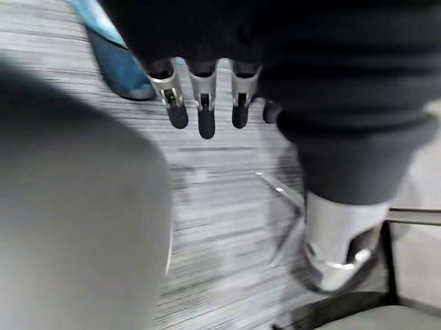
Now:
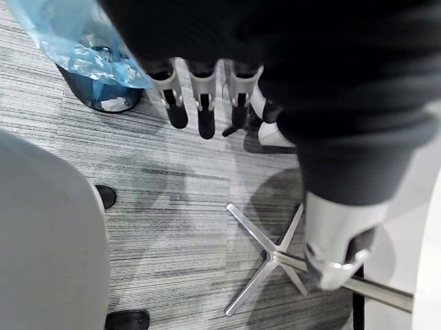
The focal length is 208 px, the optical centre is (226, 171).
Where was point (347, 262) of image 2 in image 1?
on the gripper
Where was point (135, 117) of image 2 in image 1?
hidden
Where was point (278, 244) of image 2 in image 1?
hidden
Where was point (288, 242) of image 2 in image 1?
hidden
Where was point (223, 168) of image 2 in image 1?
[248, 137]
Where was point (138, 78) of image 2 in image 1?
hidden
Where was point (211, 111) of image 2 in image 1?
on the gripper
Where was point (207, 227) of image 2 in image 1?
[242, 193]
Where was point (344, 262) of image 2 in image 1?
on the gripper
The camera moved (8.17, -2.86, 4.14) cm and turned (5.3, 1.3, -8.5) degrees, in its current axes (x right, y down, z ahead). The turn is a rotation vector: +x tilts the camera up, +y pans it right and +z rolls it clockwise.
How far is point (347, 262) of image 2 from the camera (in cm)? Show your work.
In image 1: it moves with the camera, so can't triangulate
Estimated depth ~ 7.1 cm
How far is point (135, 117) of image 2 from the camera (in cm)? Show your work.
In image 1: hidden, so can't triangulate
Estimated depth ~ 56.8 cm
